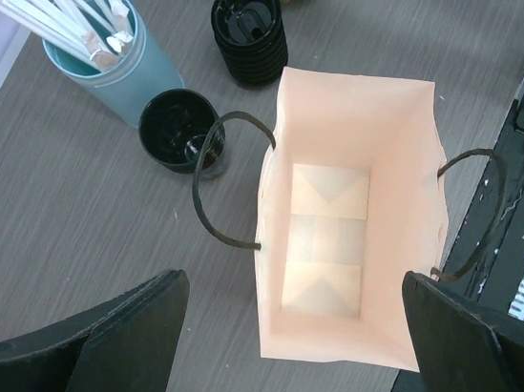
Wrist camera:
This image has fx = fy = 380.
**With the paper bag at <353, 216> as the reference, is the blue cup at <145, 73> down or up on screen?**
Up

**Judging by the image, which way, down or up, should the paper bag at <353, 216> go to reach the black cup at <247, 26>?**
Up

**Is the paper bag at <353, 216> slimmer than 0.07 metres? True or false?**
False

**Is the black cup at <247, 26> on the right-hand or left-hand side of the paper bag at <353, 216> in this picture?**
Left

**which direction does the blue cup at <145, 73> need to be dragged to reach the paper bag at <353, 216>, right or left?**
Right

